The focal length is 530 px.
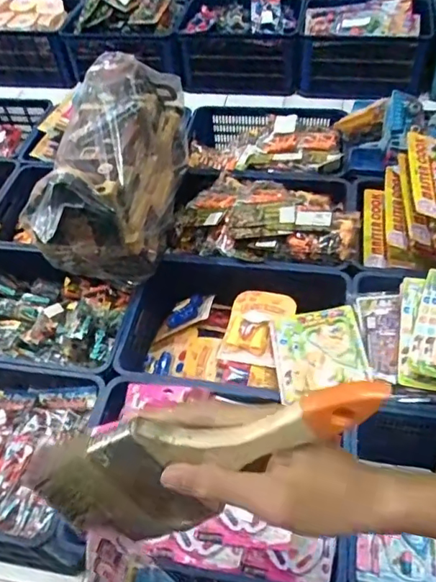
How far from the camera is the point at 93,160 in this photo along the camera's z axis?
1390 millimetres

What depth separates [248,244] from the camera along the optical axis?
5.330 feet

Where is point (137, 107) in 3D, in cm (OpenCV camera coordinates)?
(-24.1, -54.6, 156.8)

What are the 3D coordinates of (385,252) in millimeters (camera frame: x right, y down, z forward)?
(507, -116, 1598)

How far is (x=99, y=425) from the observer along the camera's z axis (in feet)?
4.24

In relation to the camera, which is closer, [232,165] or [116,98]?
[116,98]

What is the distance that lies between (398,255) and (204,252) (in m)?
0.59

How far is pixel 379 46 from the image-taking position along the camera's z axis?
8.370ft

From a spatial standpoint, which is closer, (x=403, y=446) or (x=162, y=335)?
(x=403, y=446)

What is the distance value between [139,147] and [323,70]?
5.094 ft

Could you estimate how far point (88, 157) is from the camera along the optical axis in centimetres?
142.6

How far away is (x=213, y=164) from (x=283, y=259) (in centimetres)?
69.5

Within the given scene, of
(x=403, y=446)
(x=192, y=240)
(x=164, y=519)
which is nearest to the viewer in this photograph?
(x=164, y=519)

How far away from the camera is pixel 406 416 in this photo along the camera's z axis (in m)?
1.28

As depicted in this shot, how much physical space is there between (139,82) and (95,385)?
0.99 meters

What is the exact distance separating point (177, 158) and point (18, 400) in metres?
0.93

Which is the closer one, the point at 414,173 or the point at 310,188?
the point at 414,173

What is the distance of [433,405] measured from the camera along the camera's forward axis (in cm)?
126.6

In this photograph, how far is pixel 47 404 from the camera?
1.43 metres

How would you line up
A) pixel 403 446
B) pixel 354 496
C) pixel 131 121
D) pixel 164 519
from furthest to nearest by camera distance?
1. pixel 131 121
2. pixel 403 446
3. pixel 164 519
4. pixel 354 496

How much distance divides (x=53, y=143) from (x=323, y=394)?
6.588 feet

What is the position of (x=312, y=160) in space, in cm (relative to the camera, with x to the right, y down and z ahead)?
(34.7, -48.1, 193.5)

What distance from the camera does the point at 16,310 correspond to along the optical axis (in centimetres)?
176.7
